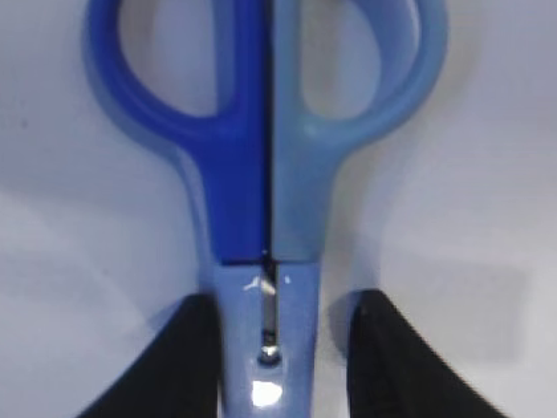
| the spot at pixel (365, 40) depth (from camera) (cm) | 10.4 |
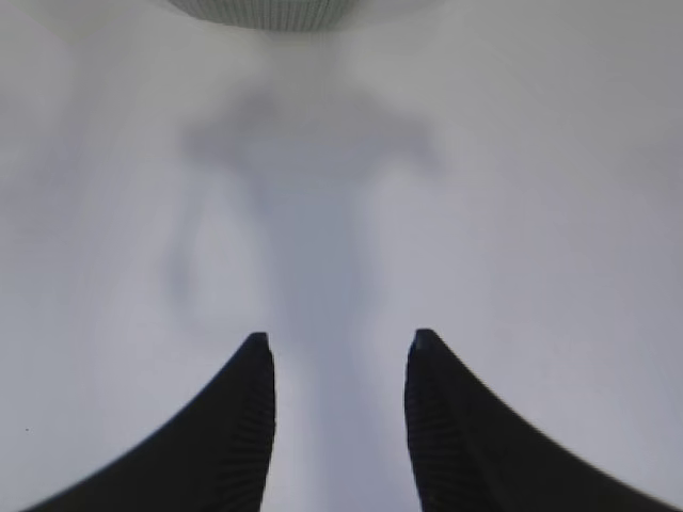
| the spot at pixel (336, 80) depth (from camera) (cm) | 38.2 |
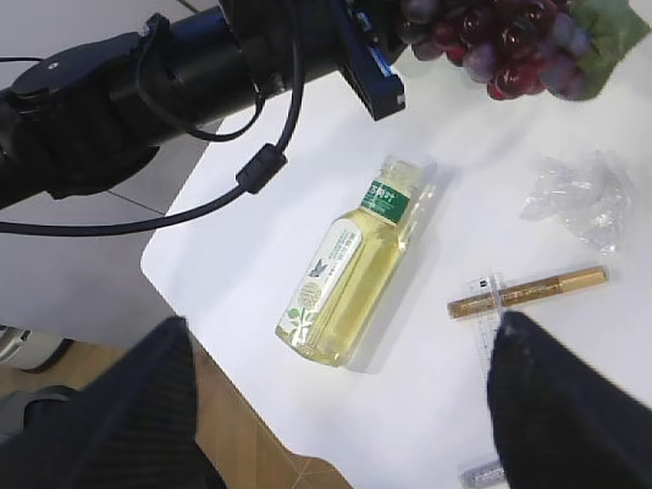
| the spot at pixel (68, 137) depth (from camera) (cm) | 33.5 |
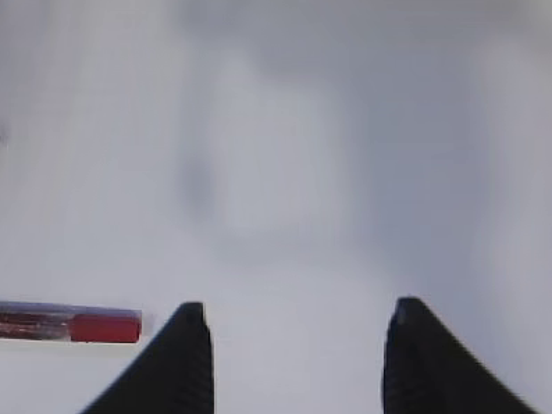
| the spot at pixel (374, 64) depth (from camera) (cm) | 34.4 |
